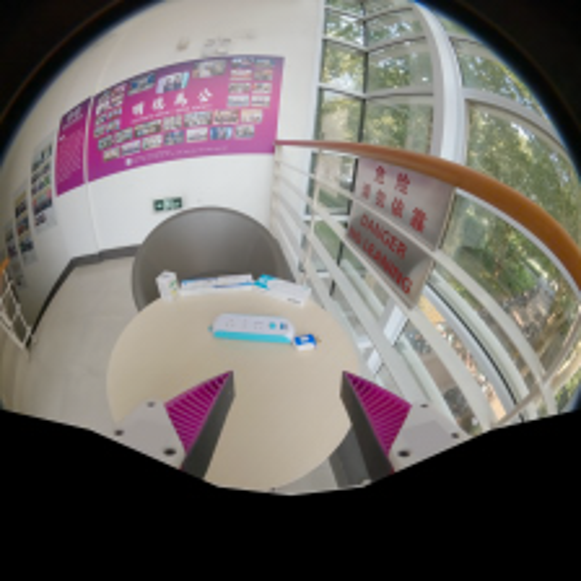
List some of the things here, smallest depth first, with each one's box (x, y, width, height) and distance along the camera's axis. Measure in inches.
- blue and white eraser: [293, 335, 23, 15], 19.9 in
- white toothpaste box: [156, 272, 23, 29], 22.0 in
- white toothpaste box: [254, 275, 57, 31], 25.5 in
- white toothpaste box: [179, 275, 75, 21], 25.8 in
- gray chair: [132, 208, 161, 101], 45.9 in
- green exit sign: [153, 197, 29, 16], 80.2 in

